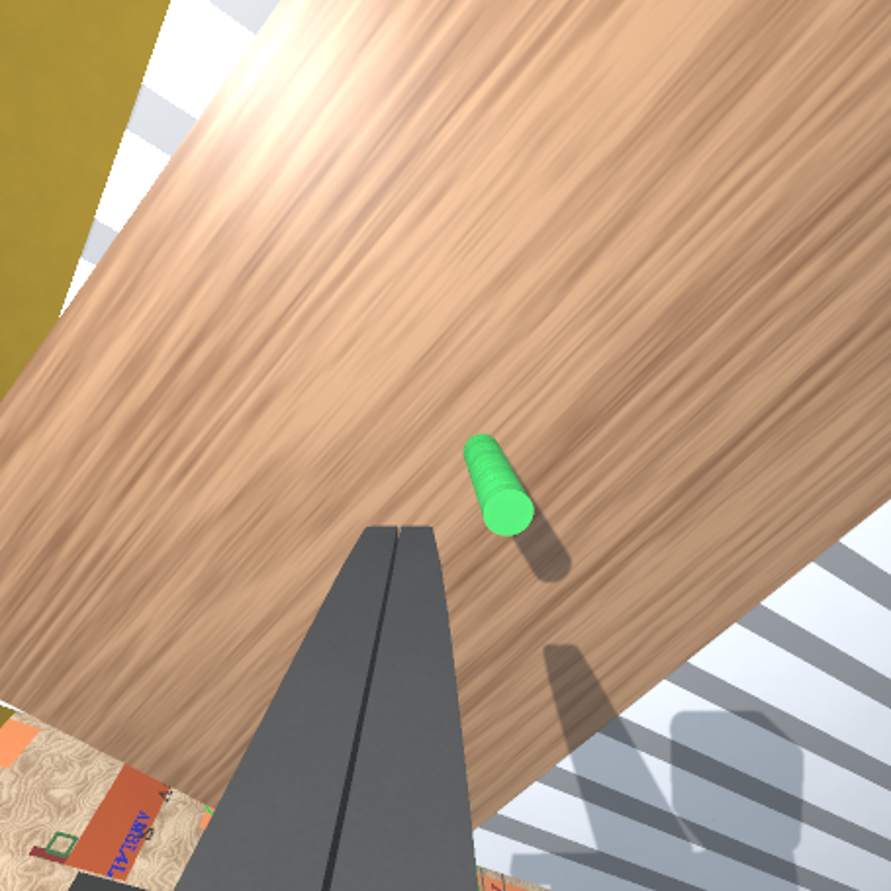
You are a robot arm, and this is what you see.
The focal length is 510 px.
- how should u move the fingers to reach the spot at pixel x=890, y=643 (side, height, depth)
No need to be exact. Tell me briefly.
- Estimate: 12in to the right, 8in down and 7in forward.
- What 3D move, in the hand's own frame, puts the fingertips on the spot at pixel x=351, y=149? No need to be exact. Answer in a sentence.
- It's 1in to the left, 3in up and 7in forward.
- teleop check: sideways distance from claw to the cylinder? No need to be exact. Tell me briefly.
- 1in to the right to line up with the cylinder.
